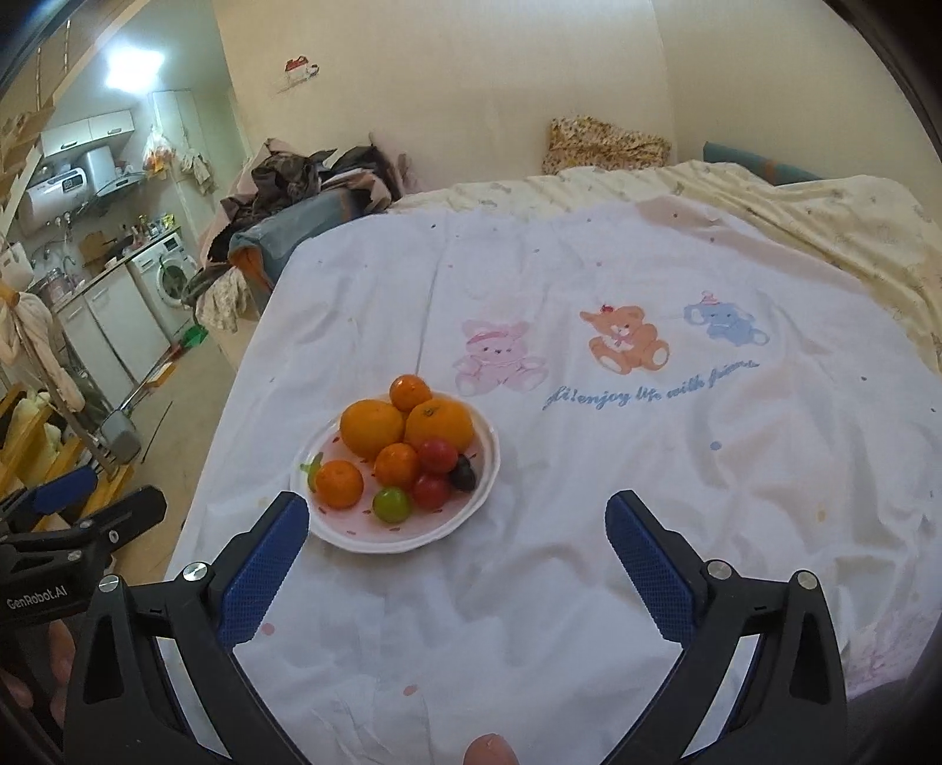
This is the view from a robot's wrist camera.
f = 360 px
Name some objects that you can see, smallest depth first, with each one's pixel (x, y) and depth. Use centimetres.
white plate: [355, 529]; 28.6 cm
green fruit: [391, 505]; 28.6 cm
red fruit: [436, 455]; 29.1 cm
red fruit: [430, 491]; 29.2 cm
dark purple fruit: [463, 478]; 29.5 cm
orange fruit: [338, 484]; 29.9 cm
orange fruit: [397, 465]; 30.4 cm
orange fruit: [448, 419]; 31.9 cm
orange fruit: [367, 426]; 32.8 cm
orange fruit: [407, 392]; 35.5 cm
pile of clothes: [284, 198]; 75.3 cm
white washing machine: [162, 272]; 188.8 cm

